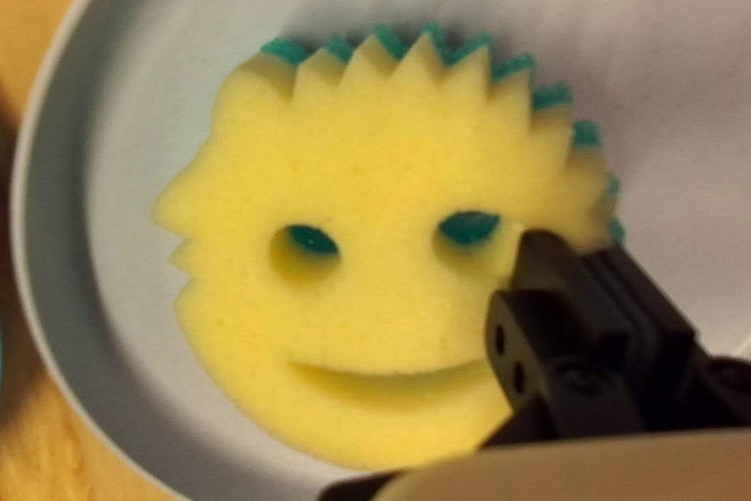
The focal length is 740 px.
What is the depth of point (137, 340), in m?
0.233
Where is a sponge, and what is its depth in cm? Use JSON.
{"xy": [372, 303], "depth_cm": 16.3}
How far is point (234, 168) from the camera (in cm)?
15.4
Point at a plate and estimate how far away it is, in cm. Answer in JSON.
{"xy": [716, 96], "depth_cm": 19.7}
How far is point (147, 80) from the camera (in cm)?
18.2
